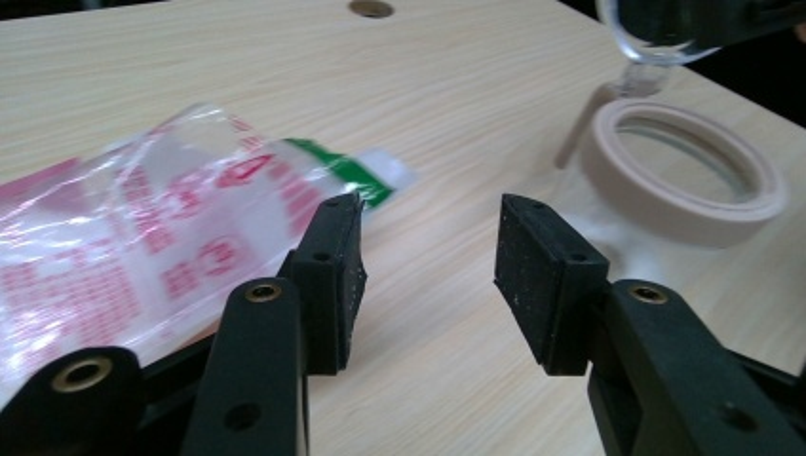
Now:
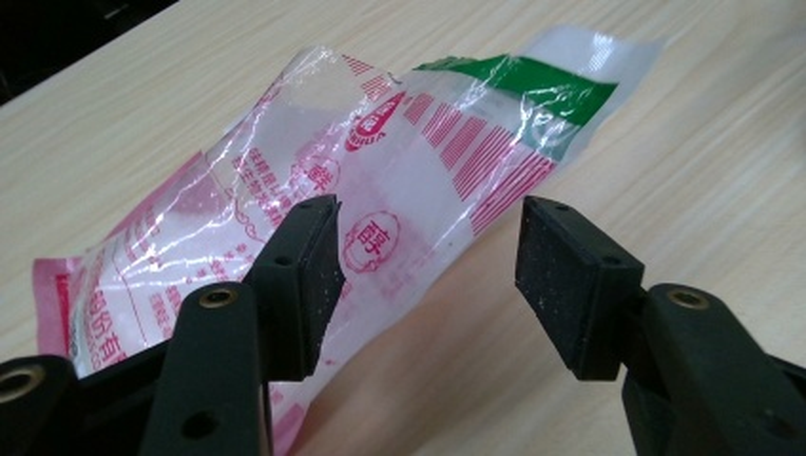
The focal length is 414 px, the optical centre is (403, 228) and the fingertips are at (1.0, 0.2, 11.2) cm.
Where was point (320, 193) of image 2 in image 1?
[186, 212]
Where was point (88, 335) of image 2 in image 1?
out of view
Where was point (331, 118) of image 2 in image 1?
[209, 158]
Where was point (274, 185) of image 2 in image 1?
[147, 198]
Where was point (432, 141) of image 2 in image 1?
[284, 195]
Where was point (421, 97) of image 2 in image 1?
[284, 163]
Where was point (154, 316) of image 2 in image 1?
[3, 284]
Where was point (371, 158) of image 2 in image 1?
[235, 196]
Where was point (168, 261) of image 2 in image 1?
[27, 240]
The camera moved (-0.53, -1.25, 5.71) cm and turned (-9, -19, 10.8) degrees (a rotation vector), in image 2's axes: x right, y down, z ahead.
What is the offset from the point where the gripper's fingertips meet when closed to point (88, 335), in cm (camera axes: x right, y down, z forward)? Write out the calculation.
Match in image 1: out of view, so can't triangulate
Depth by eye: about 13.3 cm
Right of the camera = (x - centre x) * depth / focal length = (88 - 403) * 13.3 / 414 = -10.1 cm
Down from the camera = (y - centre y) * depth / focal length = (335 - 228) * 13.3 / 414 = 3.4 cm
From the fingertips = (right, down, depth) - fingertips = (-10.1, 3.4, 13.3) - (1.0, 0.2, 11.2) = (-11.1, 3.2, 2.1) cm
Would closing now pinch that exact spot? no
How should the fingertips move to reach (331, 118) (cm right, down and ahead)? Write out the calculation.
Match in image 1: (209, 158)
Lens distortion: small, but there's too little parallax to triangulate reliably
Depth by eye: about 15.3 cm
Right of the camera = (x - centre x) * depth / focal length = (331 - 403) * 15.3 / 414 = -2.7 cm
Down from the camera = (y - centre y) * depth / focal length = (118 - 228) * 15.3 / 414 = -4.1 cm
From the fingertips = (right, down, depth) - fingertips = (-2.7, -4.1, 15.3) - (1.0, 0.2, 11.2) = (-3.7, -4.3, 4.1) cm
Would closing now pinch that exact spot? no
